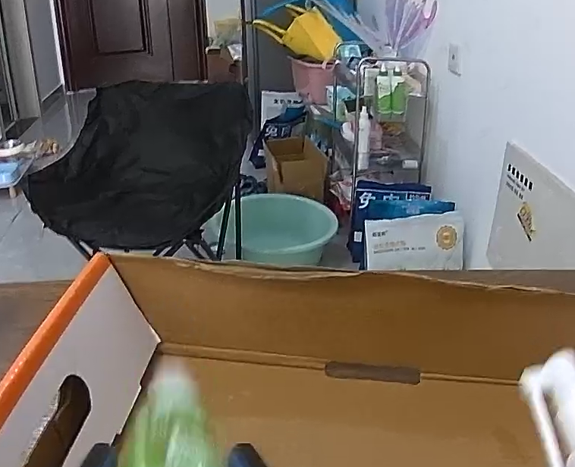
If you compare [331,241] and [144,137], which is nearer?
[144,137]

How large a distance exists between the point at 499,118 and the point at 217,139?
754mm

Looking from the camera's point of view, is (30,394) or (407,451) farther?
(407,451)

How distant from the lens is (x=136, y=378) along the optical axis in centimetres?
30.8

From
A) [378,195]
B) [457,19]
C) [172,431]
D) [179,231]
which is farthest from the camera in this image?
[378,195]

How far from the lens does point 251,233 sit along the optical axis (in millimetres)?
1861

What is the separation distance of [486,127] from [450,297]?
130.3cm

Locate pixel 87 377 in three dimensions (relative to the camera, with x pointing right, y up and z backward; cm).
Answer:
(-10.0, -7.2, -26.5)

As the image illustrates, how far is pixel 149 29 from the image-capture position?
4.258 m

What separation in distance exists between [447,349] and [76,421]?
0.215 m

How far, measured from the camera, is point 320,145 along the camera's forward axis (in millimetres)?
2336

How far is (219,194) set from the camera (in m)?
1.362

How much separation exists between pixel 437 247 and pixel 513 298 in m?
1.319

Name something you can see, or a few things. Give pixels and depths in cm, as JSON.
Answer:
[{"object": "cardboard box", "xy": [329, 335], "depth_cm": 33.2}]

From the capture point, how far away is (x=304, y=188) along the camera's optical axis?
84.33 inches

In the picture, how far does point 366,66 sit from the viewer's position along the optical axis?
1805 mm

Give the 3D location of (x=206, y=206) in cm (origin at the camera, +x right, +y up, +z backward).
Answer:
(-19.2, 6.5, -135.6)

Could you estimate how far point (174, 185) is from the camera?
1.488 m
